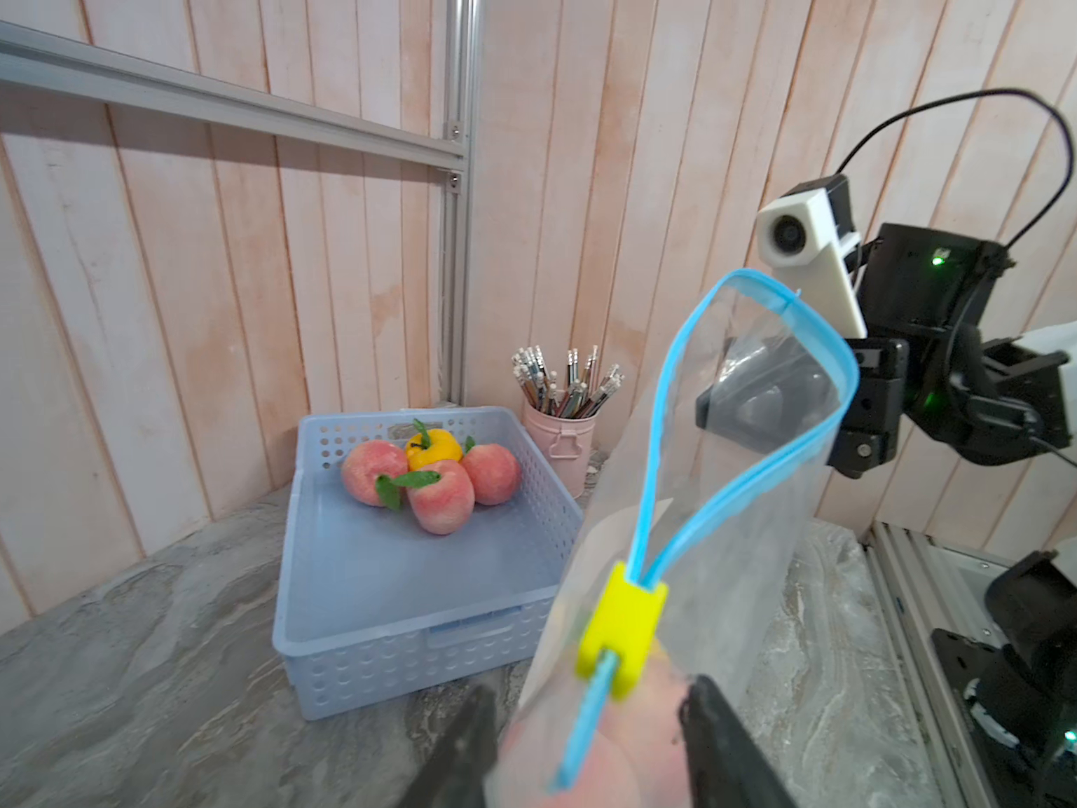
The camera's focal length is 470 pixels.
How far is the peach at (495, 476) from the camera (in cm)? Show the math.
True size ≈ 6.8 cm
Opposite edges: (482, 444), (505, 501)
Size in the image = √((505 - 482)² + (501 - 444)²) = 61 px
Distance from the camera = focal length × true size / size in the image = 470 × 6.8 / 61 = 52.4 cm
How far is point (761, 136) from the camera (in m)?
0.597
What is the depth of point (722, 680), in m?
0.120
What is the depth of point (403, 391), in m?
0.718
